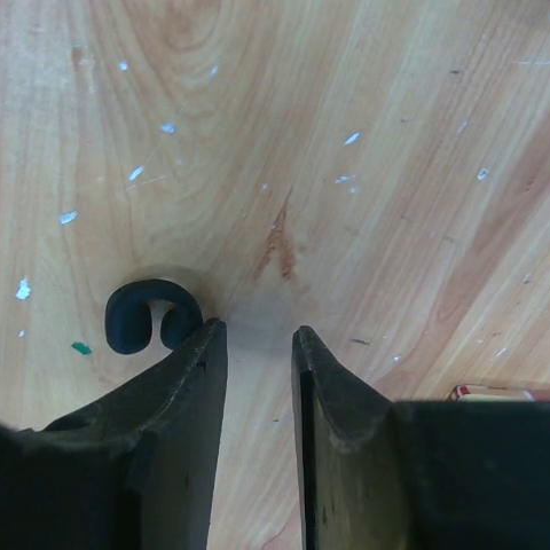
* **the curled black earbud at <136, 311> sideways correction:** 3.3 centimetres left
